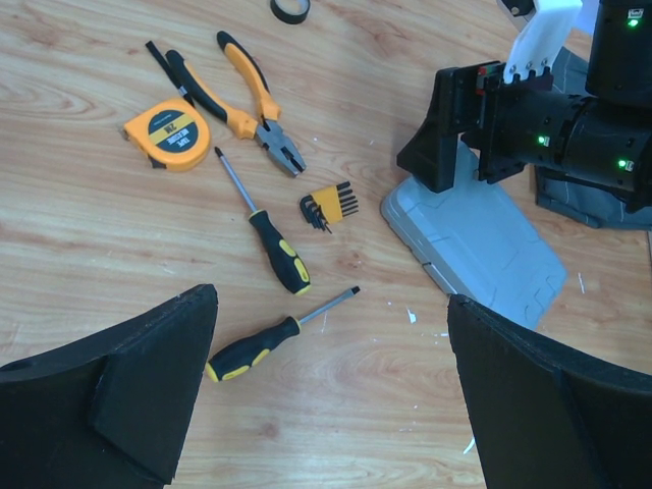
To tow the orange tape measure closer to the centre of the photo, which side of it should the rope be tied to, right or left? Answer: right
If you kept only the pixel columns with index above width / 2, would the orange tape measure still be visible? Answer: no
